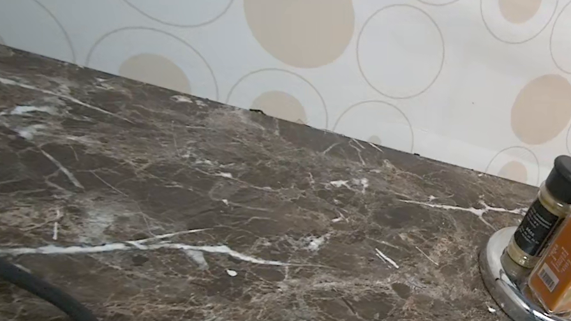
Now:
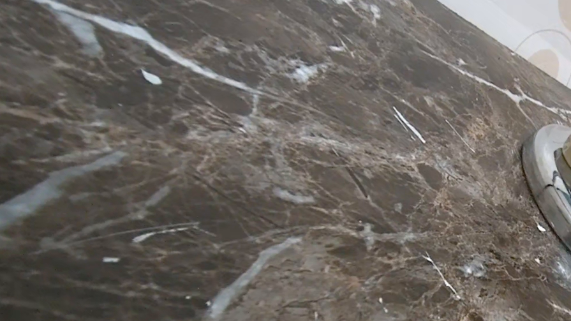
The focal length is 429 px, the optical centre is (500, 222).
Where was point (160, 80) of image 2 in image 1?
[236, 273]
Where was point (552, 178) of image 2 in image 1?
[499, 272]
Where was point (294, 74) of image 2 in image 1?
[309, 246]
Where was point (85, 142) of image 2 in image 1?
[204, 316]
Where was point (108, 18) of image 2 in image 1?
[209, 245]
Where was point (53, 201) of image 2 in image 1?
out of view
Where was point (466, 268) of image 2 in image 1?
out of view
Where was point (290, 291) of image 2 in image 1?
out of view
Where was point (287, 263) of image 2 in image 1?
out of view
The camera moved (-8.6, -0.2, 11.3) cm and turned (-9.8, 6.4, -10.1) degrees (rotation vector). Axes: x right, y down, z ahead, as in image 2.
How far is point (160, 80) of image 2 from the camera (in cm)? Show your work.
Match in image 1: (236, 273)
Lens distortion: small, but non-square pixels can throw off triangulation
Depth ~ 15.7 cm
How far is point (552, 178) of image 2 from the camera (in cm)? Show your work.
Match in image 1: (499, 272)
Lens distortion: small
With the camera's turn undone = (499, 272) rotated by (9.8, -6.4, 10.1) degrees = (449, 194)
Parallax in x = 449 - 552 = -103 px
Pixels from centre = 449 - 500 = -51 px
Depth = (focal length * move right - pixels from centre * move ahead) / parallax = (429 * (-8.6) - (-51) * 11.3) / (-103) = (-3689.4 - (-576.3)) / (-103) = -3113.1 / (-103) = 30.2 cm
